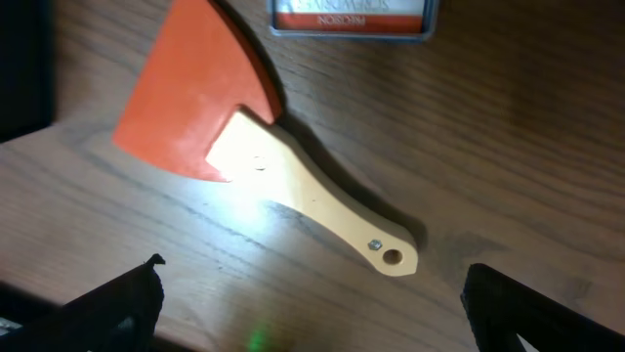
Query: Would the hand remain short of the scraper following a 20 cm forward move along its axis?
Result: no
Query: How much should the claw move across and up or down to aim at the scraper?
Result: left: 5.9 cm; up: 2.4 cm
